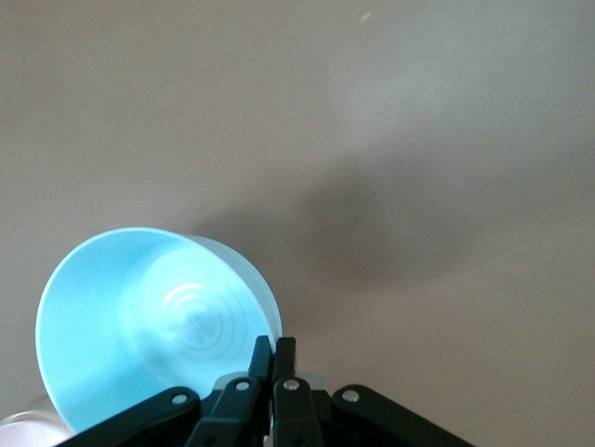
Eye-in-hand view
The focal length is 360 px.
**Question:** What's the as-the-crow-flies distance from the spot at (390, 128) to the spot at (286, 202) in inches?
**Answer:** Approx. 4.0 inches.

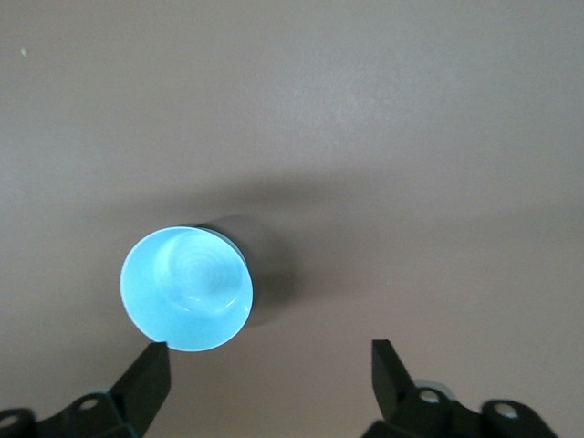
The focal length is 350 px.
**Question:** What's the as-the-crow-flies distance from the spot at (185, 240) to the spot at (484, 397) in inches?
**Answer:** Approx. 14.2 inches.

